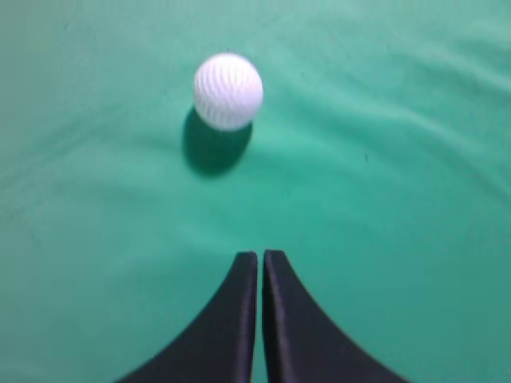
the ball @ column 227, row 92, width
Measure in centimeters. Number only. 3.7
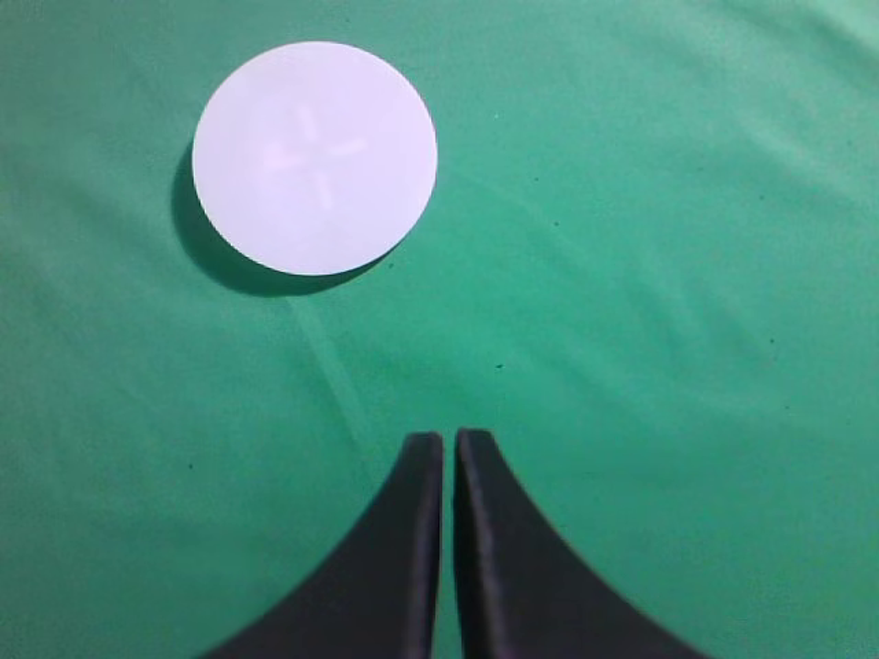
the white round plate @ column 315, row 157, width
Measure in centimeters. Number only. 12.0
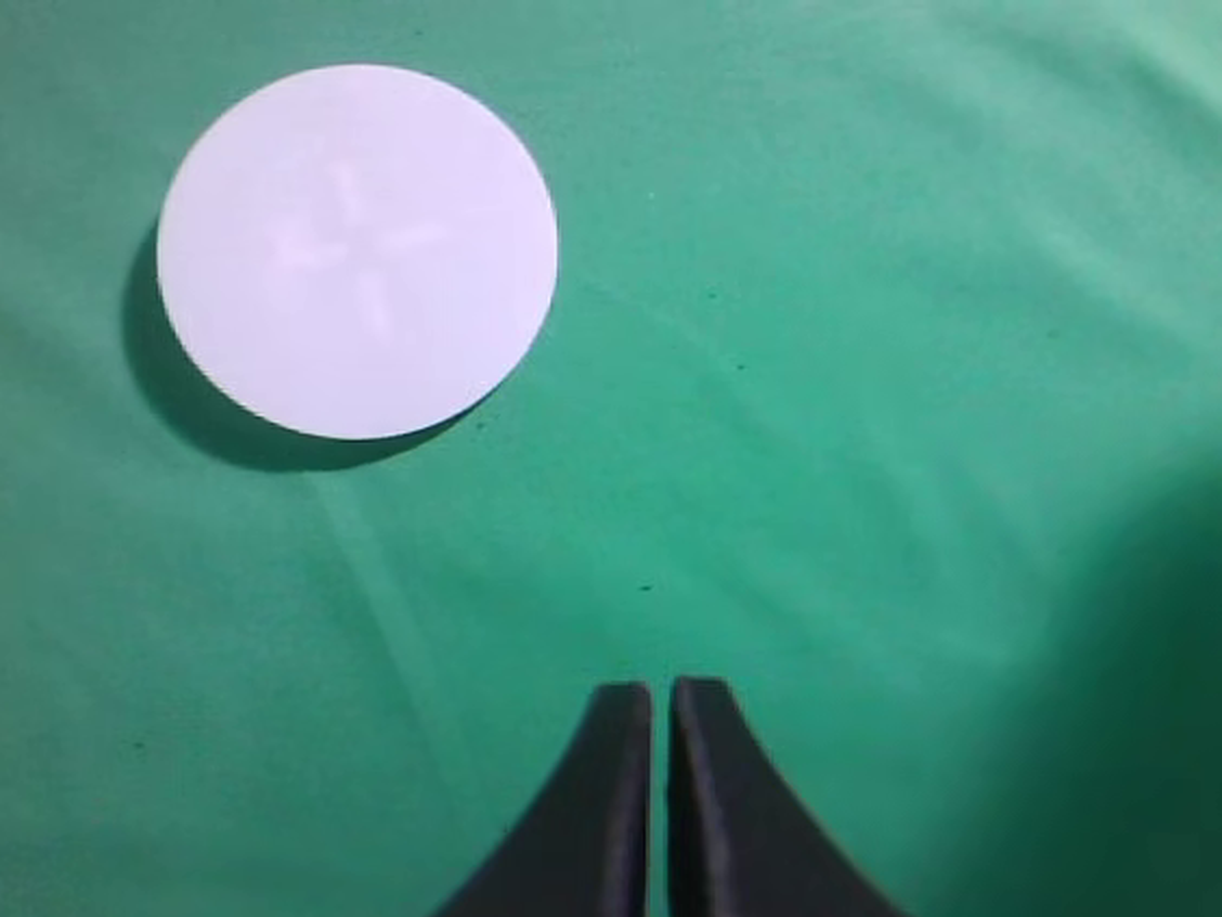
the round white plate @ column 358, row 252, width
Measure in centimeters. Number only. 12.0
